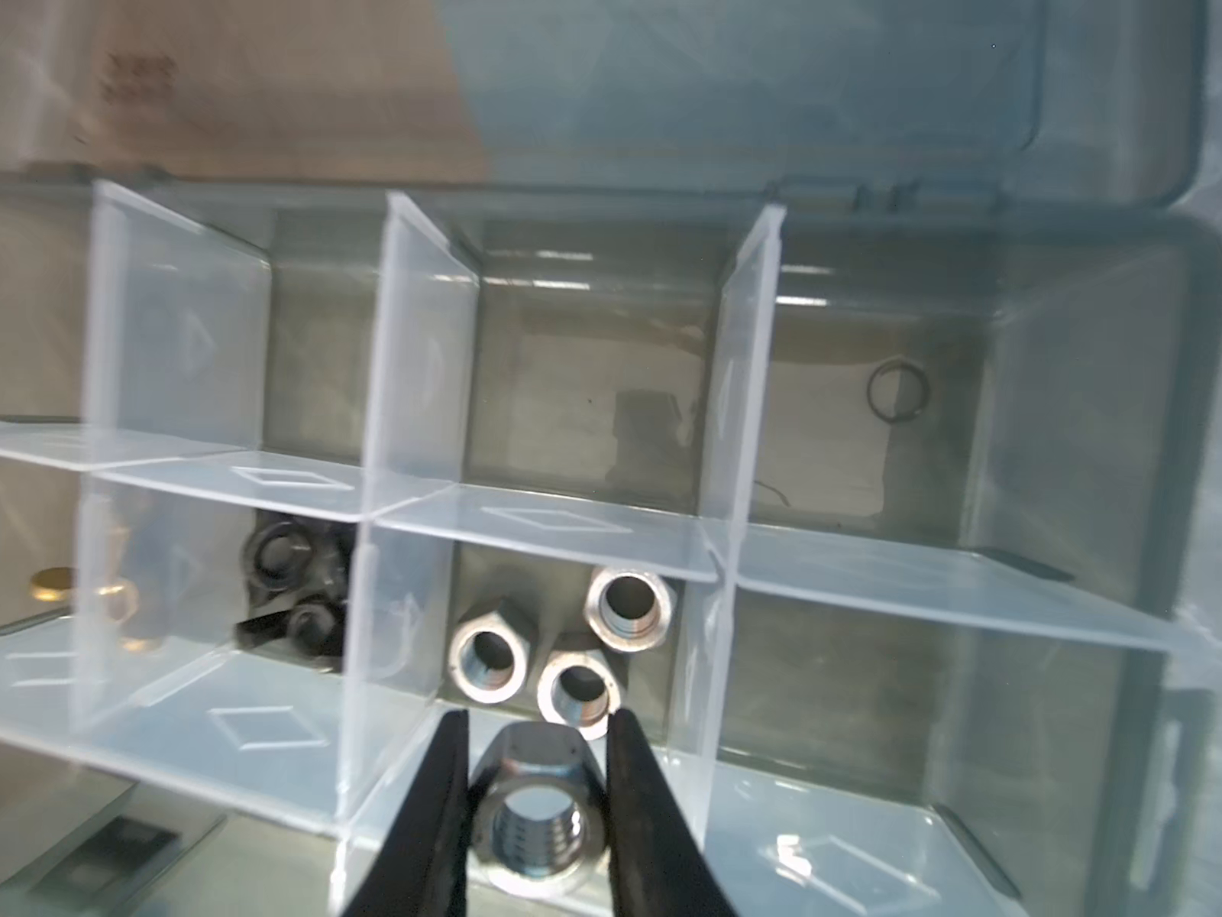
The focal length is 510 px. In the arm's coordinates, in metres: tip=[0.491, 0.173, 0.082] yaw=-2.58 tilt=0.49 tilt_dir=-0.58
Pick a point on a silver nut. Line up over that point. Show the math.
Silver nut: at (629, 597)
Spot straight below the gripper: (534, 738)
Error right in the picture ≈ 0.015 m
Error up in the picture ≈ 0.007 m
Picture right, in the arm's axes = (cos(yaw), sin(yaw)) = (cos(-2.58), sin(-2.58)) = (-0.846, -0.533)
Picture up, in the arm's axes = (-sin(yaw), cos(yaw)) = (0.533, -0.846)
Move = error right × picture right + error up × picture up = 0.015 × (-0.846, -0.533) + 0.007 × (0.533, -0.846) = (-0.009, -0.014) m
Goal = tip + move = (0.491, 0.173) + (-0.009, -0.014) = (0.482, 0.159) m
Length of the move = √((-0.009)² + (-0.014)²) = 0.017 m
Lined up before moving (within 0.02 m)? 0.017 < 0.02, so yes
